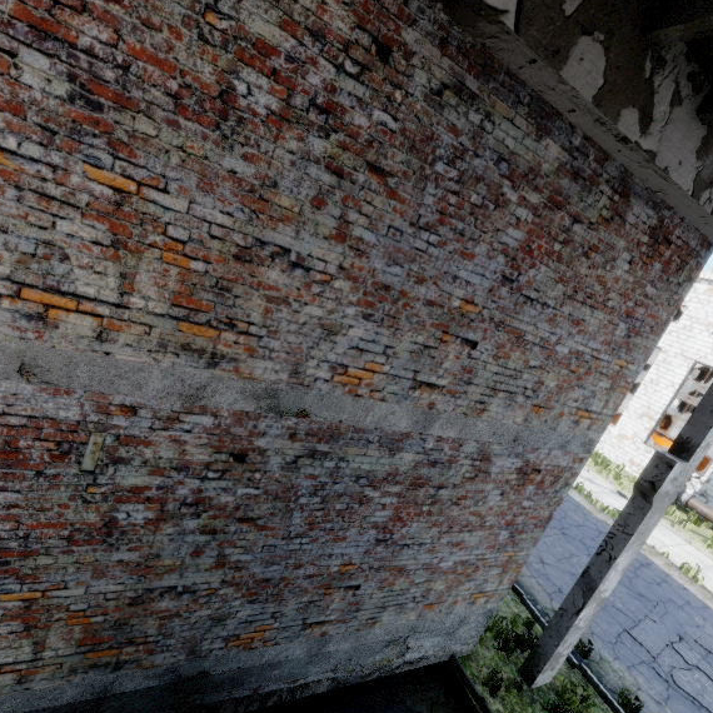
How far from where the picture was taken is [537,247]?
4.24 metres

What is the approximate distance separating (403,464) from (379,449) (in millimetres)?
458

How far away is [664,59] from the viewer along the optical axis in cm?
299

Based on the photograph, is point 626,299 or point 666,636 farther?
point 666,636

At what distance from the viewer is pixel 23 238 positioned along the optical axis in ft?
7.82

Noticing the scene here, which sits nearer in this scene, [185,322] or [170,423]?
[185,322]

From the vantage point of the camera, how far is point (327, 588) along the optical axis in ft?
16.6

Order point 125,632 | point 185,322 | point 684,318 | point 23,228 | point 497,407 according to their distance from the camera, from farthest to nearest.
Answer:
1. point 684,318
2. point 497,407
3. point 125,632
4. point 185,322
5. point 23,228

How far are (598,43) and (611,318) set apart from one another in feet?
11.5

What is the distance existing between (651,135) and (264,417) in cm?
398

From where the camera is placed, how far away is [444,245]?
12.3 feet

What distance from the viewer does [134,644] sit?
409 centimetres

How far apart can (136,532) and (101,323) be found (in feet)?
6.52

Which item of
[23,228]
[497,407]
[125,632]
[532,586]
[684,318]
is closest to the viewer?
[23,228]

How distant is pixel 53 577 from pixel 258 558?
183cm

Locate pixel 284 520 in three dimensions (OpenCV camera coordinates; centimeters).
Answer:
(-77, 175, 429)

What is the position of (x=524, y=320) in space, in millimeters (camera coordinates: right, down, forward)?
(1912, -412, 4621)

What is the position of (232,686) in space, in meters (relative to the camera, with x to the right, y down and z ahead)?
(-1.55, 4.08, 5.04)

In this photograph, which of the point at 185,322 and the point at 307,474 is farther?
the point at 307,474

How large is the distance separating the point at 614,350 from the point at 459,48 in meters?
4.43

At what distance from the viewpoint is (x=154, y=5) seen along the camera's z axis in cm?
221

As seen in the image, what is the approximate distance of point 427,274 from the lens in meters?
3.79

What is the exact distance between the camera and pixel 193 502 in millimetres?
3698
